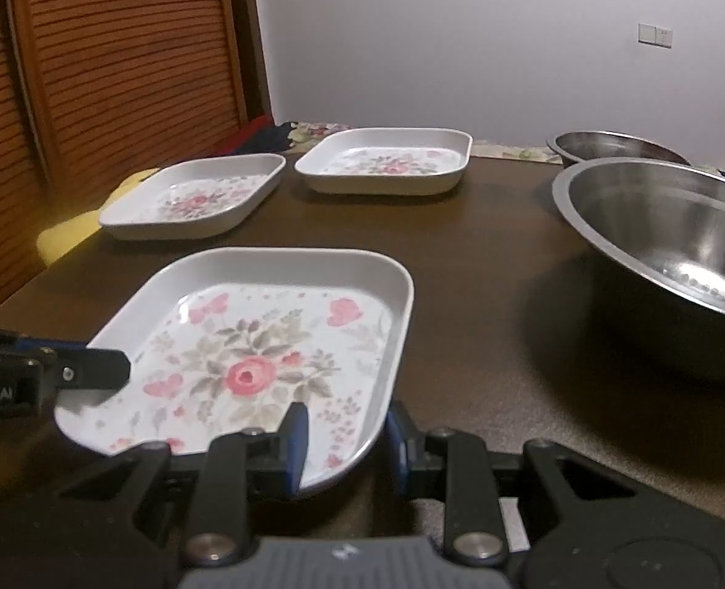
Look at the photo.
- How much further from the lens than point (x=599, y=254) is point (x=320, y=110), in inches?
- 83.2 in
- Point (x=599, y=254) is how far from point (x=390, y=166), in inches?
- 10.7 in
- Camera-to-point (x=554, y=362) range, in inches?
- 7.5 in
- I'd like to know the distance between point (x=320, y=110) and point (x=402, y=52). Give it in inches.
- 21.8 in
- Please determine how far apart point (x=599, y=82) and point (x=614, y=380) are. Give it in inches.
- 82.6 in
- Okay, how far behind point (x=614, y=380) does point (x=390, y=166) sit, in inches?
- 9.3 in
